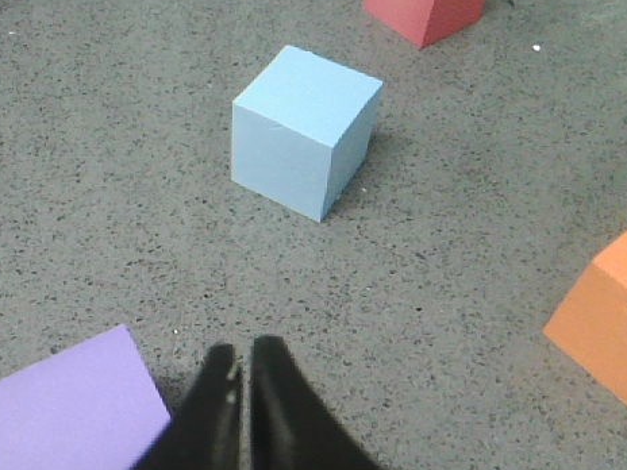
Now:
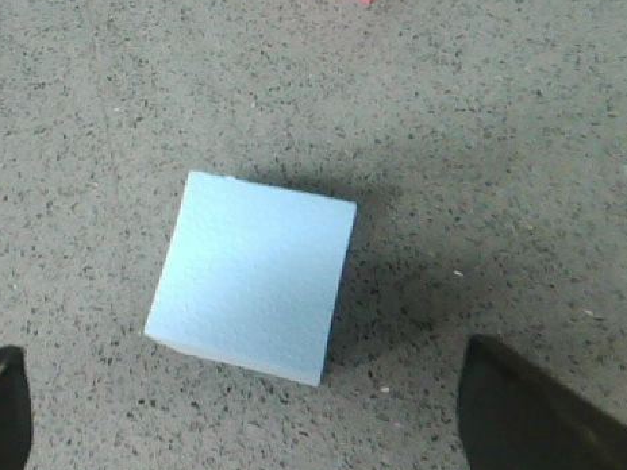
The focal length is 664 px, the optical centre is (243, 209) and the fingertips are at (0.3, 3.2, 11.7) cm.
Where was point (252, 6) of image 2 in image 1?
[344, 31]
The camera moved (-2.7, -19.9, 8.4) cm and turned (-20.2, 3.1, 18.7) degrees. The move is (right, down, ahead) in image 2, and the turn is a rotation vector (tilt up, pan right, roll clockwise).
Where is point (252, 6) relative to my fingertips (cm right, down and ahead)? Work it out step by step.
Same point in image 1: (344, 31)
Lens distortion: small
Without the rotation = (344, 31) rotated by (20.2, -3.1, -18.7) degrees = (207, -277)
Disparity in y = -277 - 6 = -283 px
Pixels from centre = -277 - 209 = -486 px
Depth = (focal length * move down - pixels from centre * move ahead) / disparity = (664 * (-19.9) - (-486) * 8.4) / (-283) = (-13213.6 - (-4082.4)) / (-283) = -9131.2 / (-283) = 32.3 cm
Right of the camera = (x - centre x) * depth / focal length = (252 - 243) * 32.3 / 664 = 0.4 cm
Down from the camera = (y - centre y) * depth / focal length = (6 - 209) * 32.3 / 664 = -9.9 cm
From the fingertips = (right, down, depth) - fingertips = (0.4, -9.9, 32.3) - (0.3, 3.2, 11.7) = (0.1, -13.1, 20.6) cm
If I closed now, would that point be between the fingertips? no
